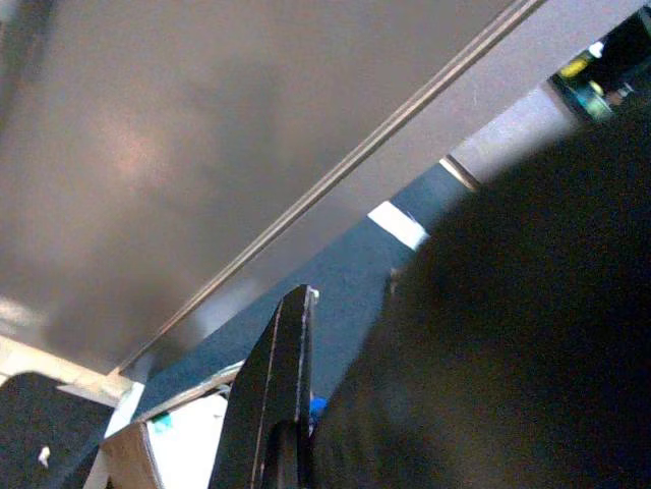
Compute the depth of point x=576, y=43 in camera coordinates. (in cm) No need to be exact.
Point x=576, y=43 sits about 31 cm away.

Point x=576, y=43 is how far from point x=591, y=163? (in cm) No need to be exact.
Roughly 32 cm.

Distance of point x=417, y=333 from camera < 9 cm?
yes

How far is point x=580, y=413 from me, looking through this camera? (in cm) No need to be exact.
It's roughly 6 cm from the lens.

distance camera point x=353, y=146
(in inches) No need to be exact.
It's about 15 in away.

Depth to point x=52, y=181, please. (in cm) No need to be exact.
It's about 46 cm away.

